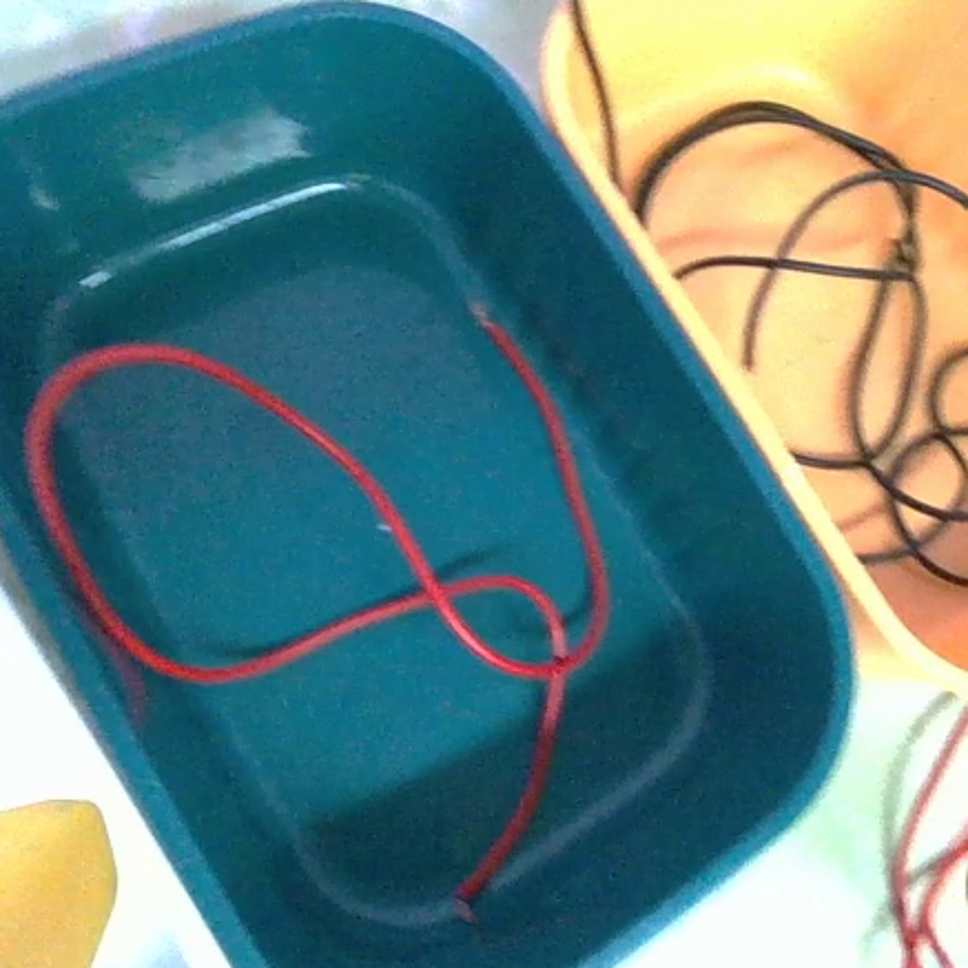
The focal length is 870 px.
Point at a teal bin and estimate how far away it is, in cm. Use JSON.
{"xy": [291, 196], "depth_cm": 27.5}
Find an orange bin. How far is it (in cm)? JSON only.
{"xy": [924, 74], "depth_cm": 30.6}
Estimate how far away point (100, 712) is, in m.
0.178
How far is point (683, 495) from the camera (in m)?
0.252
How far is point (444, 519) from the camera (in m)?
0.267
